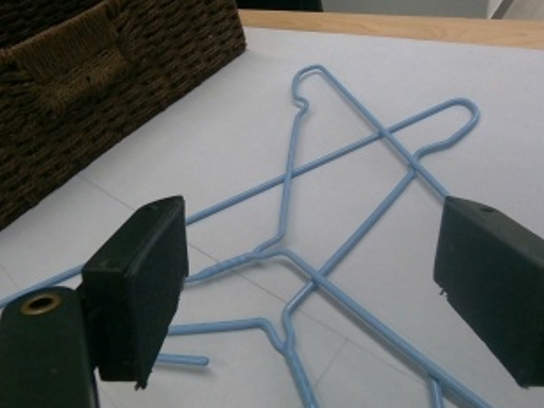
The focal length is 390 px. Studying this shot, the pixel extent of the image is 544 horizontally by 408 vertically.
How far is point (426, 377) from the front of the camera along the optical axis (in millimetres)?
166

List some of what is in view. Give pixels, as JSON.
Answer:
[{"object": "crossed hangers", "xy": [288, 168]}]

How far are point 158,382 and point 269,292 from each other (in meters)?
0.07

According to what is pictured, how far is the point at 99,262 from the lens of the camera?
6.9 centimetres

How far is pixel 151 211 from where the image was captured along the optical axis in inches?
3.56

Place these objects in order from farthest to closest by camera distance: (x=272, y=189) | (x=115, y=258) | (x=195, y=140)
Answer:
(x=195, y=140), (x=272, y=189), (x=115, y=258)

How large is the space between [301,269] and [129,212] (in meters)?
0.15

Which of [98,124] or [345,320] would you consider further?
[98,124]

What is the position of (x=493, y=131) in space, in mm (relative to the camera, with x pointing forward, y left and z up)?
(260, -152, 50)

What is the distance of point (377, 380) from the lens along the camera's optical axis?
0.17 m

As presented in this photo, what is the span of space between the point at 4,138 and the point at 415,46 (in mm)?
367

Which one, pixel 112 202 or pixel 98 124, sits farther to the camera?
pixel 98 124

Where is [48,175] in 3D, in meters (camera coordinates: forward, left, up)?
(0.334, 0.194, 0.025)

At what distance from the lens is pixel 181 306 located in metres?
0.22

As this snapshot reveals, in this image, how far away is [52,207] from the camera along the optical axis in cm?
32.6

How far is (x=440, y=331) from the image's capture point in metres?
0.18

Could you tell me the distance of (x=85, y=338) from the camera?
0.192ft

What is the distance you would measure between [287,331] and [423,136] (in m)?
0.17
